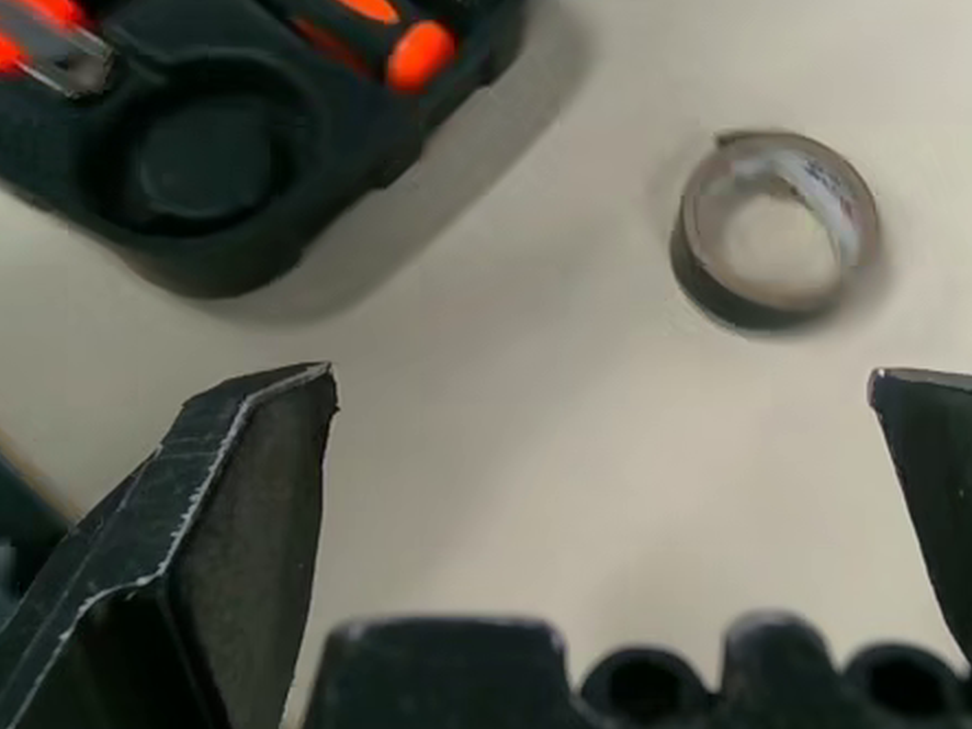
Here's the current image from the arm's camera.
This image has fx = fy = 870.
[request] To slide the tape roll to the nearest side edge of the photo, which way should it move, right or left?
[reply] right
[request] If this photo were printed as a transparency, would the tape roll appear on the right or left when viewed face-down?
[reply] left
